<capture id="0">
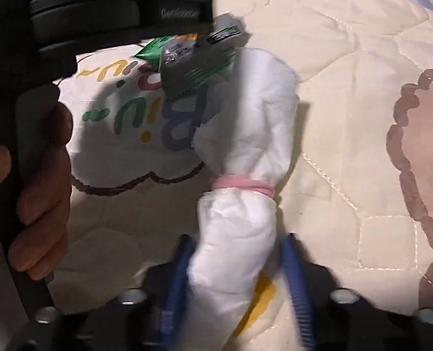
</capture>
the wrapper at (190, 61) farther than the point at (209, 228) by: 6.9 centimetres
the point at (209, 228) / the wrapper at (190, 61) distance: 11.3 centimetres
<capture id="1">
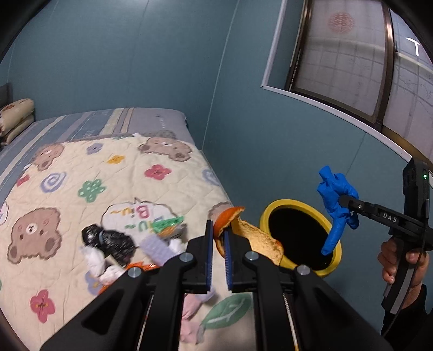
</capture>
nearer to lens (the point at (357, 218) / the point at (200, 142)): the point at (357, 218)
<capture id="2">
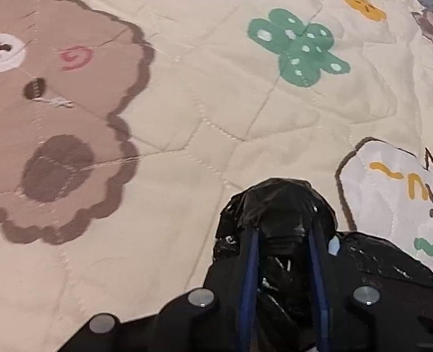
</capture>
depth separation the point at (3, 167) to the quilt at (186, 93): 5.6 centimetres
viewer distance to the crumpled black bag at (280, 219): 11.6 centimetres
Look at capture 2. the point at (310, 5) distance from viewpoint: 29.5 centimetres
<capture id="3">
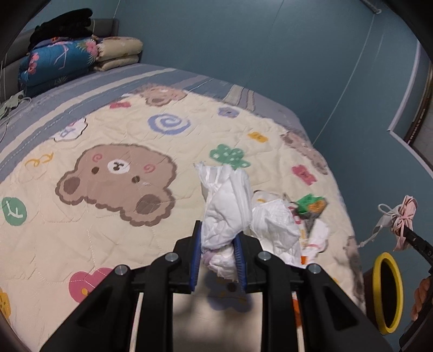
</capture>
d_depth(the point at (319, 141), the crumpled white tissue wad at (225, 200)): 128.0 centimetres
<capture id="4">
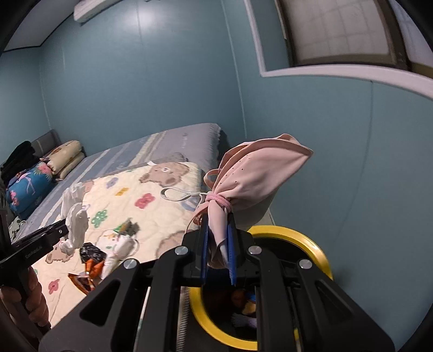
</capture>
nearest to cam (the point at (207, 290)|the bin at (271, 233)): the point at (207, 290)
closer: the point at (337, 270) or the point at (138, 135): the point at (337, 270)
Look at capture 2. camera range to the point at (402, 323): 5.8 centimetres
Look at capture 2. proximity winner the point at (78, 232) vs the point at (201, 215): the point at (78, 232)
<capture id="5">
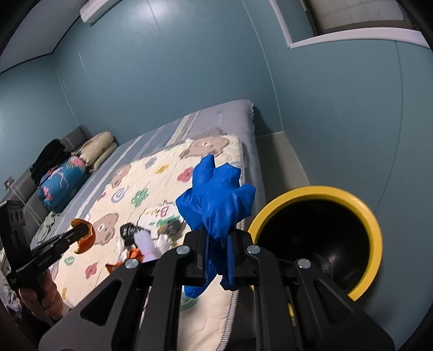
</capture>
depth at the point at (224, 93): 152.1 centimetres
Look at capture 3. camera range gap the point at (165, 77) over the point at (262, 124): 39.8 centimetres
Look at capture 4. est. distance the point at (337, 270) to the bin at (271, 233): 23.0 centimetres
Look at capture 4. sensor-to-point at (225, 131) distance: 168.2 centimetres
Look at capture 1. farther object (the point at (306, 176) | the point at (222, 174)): the point at (222, 174)
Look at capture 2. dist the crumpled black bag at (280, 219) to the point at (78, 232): 9.3 centimetres
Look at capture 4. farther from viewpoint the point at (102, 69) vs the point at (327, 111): the point at (102, 69)
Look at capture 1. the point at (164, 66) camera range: 121.0 centimetres
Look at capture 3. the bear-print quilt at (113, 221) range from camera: 20.4 centimetres
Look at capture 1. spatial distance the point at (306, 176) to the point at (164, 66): 148.8 centimetres
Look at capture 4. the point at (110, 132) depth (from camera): 161.9 centimetres
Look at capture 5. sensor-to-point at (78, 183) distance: 127.9 centimetres
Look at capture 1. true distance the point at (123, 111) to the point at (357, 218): 158.0 centimetres
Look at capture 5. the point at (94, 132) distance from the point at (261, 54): 241.1 centimetres
